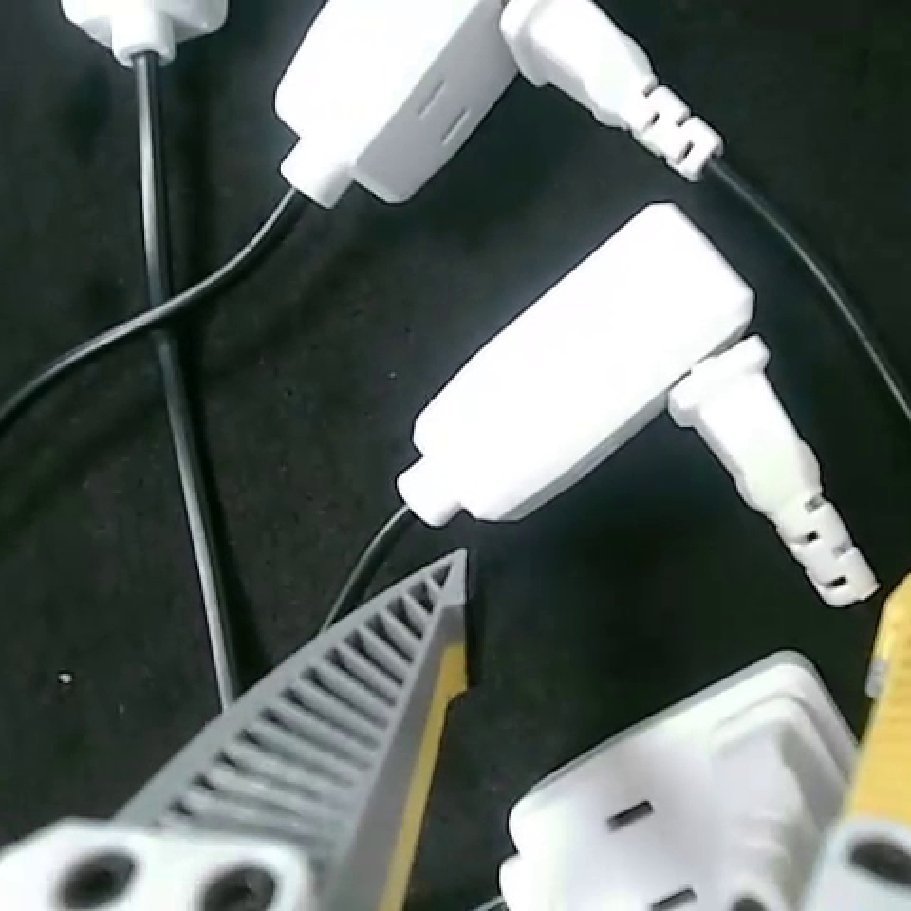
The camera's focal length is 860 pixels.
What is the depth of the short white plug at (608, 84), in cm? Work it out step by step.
Real span ≈ 1.2 cm
Endpoints: (586, 109), (640, 50)
Span in pixels = √((640 − 586)² + (109 − 50)²) = 80 px
Distance from the camera = focal length × real span / span in pixels = 860 × 1.2 / 80 = 12.9 cm
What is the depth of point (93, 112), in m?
0.177
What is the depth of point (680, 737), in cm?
11.6
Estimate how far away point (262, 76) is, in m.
0.166
